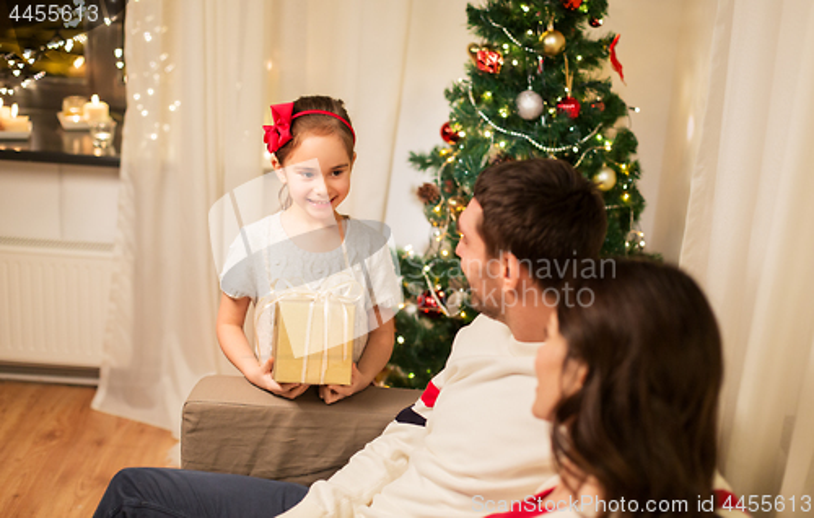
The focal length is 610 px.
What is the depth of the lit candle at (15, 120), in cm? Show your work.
Edges: (0, 122), (30, 122)
True size ≈ 12.3 cm
Size in the image = 30 − 0 = 30 px
Distance from the camera = focal length × true size / size in the image = 610 × 12.3 / 30 = 250.1 cm
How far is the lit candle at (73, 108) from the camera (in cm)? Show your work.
Edges: (62, 102), (87, 102)
True size ≈ 10.4 cm
Size in the image = 87 − 62 = 25 px
Distance from the camera = focal length × true size / size in the image = 610 × 10.4 / 25 = 253.8 cm
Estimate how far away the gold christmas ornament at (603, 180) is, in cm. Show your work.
Edges: (614, 170), (598, 188)
True size ≈ 7.2 cm
Size in the image = √((614 − 598)² + (188 − 170)²) = 24 px
Distance from the camera = focal length × true size / size in the image = 610 × 7.2 / 24 = 183.0 cm
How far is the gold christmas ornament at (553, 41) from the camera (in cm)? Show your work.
Edges: (553, 30), (553, 56)
True size ≈ 7.4 cm
Size in the image = 56 − 30 = 26 px
Distance from the camera = focal length × true size / size in the image = 610 × 7.4 / 26 = 173.6 cm
